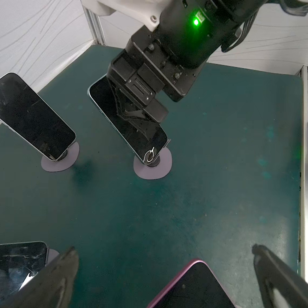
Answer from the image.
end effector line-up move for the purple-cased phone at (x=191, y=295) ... 25 mm to the right, then 87 mm down
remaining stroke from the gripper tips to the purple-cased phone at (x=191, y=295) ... 28 mm
